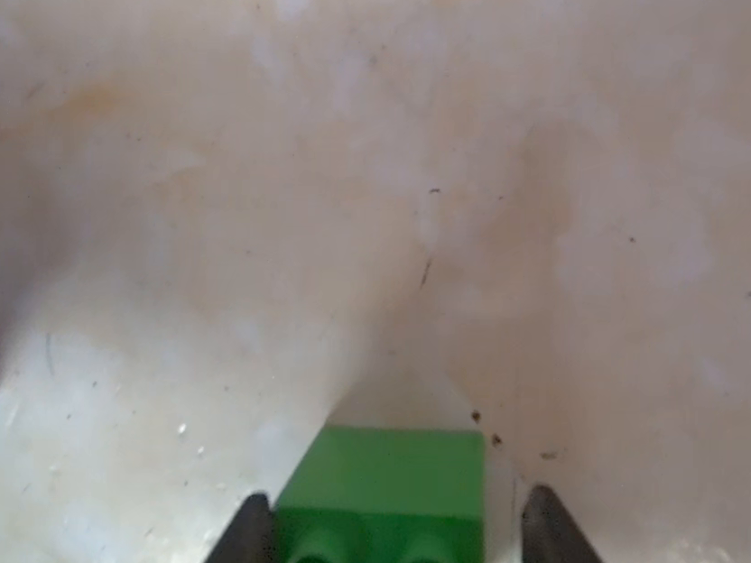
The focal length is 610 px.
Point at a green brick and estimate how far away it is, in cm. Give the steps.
Pixel: (376, 507)
Endpoints: (275, 533), (483, 533)
Size in the image = 483 - 275 = 208 px
Actual size ~ 3.0 cm
Distance = focal length * actual size / size in the image = 610 * 3.0 / 208 = 8.8 cm
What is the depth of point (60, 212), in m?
0.127
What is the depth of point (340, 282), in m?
0.118
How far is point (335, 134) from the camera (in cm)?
11.8
